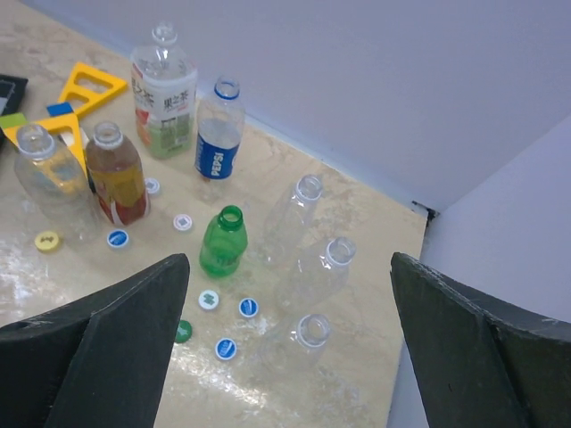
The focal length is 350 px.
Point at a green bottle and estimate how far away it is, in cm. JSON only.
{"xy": [225, 242], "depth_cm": 44.4}
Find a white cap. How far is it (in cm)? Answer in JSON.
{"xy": [209, 299], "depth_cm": 51.1}
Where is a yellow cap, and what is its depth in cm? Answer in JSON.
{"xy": [46, 241], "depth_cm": 48.4}
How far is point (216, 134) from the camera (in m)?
0.473
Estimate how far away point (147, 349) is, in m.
0.107
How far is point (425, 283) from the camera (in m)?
0.112
